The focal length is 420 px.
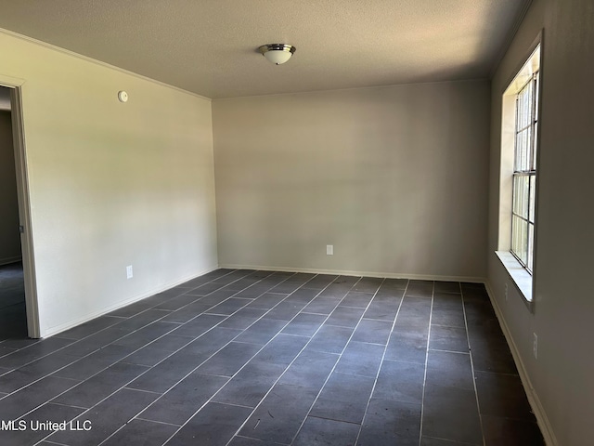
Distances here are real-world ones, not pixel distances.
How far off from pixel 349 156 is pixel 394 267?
4.85 ft

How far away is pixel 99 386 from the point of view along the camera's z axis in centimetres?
255

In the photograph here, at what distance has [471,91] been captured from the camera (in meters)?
4.77

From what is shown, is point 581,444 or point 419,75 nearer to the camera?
point 581,444

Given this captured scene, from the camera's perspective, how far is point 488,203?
472cm

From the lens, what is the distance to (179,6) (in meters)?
2.61

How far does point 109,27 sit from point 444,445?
3.27 meters

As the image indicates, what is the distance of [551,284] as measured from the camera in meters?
1.97

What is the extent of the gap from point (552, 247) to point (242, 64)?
3.10 meters

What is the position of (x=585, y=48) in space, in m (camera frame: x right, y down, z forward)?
(1.06, -0.64, 1.55)

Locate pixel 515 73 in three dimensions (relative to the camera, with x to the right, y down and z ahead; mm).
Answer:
(1570, -1070, 3041)

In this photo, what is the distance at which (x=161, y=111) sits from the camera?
187 inches

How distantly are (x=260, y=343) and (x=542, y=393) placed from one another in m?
1.86

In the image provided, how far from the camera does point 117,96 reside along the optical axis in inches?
161

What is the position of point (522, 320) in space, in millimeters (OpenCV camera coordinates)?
(1409, 607, 2650)

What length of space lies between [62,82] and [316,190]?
302 centimetres

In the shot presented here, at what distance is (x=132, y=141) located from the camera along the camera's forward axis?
169 inches

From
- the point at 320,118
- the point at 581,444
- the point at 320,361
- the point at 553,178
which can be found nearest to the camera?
the point at 581,444

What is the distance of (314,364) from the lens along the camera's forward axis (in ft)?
9.25

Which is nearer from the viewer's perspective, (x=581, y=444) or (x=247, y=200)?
(x=581, y=444)

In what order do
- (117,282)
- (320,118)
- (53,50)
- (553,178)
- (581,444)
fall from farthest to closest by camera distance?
(320,118) > (117,282) > (53,50) > (553,178) > (581,444)

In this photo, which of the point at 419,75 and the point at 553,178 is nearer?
the point at 553,178

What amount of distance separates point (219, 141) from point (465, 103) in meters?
3.15
